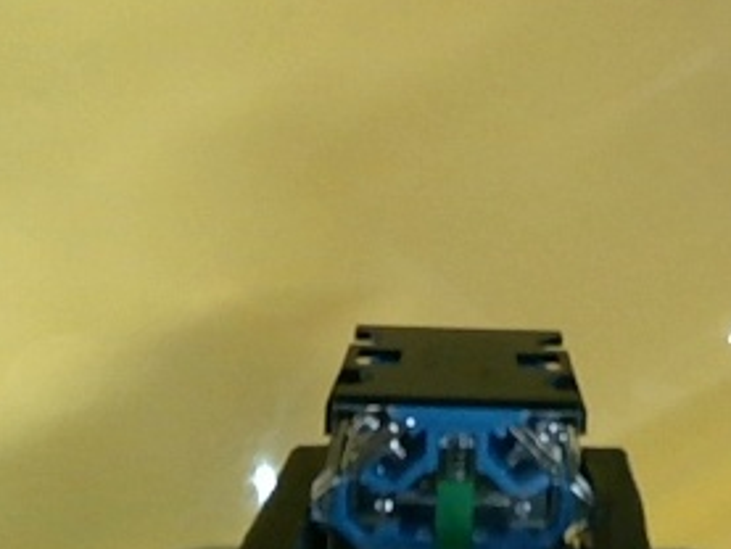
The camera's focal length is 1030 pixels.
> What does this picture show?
A black and blue mechanical device, likely the robot's own gripper, pokes in from the bottom over a plain, yellowish surface with a few bright glints.
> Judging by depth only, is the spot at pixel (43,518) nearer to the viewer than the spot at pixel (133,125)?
no
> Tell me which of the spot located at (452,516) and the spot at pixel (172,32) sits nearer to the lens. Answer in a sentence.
Between the spot located at (452,516) and the spot at pixel (172,32), the one closer to the camera is the spot located at (452,516).
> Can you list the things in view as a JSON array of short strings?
["black, blue and clear gripper-like device", "plain yellowish surface"]
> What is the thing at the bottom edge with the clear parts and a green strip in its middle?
Probably the robot's gripper
